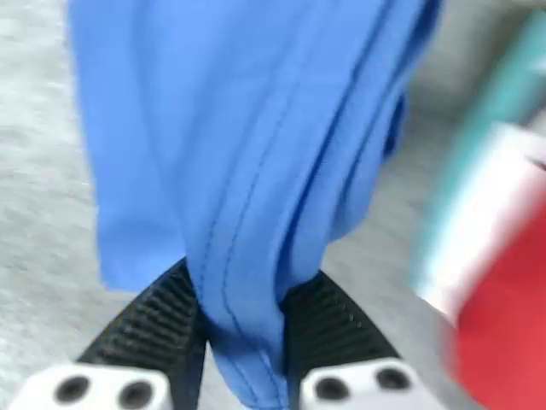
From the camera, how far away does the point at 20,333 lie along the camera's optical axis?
0.869ft

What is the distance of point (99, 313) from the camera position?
0.830 ft

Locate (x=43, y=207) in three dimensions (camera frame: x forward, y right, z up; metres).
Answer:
(0.229, -0.132, -0.005)

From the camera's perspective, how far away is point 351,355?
85 millimetres

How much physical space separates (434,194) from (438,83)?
56mm

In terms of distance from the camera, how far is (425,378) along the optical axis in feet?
0.816

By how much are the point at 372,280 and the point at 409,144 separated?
0.081 m

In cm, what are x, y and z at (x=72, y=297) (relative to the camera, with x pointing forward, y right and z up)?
(25.0, -12.6, -6.3)

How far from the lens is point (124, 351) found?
8.3 centimetres

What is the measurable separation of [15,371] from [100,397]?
27.1cm

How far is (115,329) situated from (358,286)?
6.57 inches

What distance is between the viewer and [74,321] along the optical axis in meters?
0.257

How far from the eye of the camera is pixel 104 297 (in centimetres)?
24.8

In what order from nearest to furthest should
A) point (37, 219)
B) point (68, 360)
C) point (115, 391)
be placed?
point (115, 391)
point (37, 219)
point (68, 360)

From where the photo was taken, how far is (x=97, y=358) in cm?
8.0

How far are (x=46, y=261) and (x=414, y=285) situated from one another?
0.223 m

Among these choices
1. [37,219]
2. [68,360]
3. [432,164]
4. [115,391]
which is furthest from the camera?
[68,360]

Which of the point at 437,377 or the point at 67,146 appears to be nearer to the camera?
the point at 67,146

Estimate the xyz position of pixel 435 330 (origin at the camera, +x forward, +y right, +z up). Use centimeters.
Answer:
(23.5, 10.1, -7.8)

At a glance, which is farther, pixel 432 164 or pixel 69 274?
pixel 69 274

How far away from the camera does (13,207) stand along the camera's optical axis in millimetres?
231

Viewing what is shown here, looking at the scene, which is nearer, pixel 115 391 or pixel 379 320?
pixel 115 391

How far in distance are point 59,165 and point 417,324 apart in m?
0.228
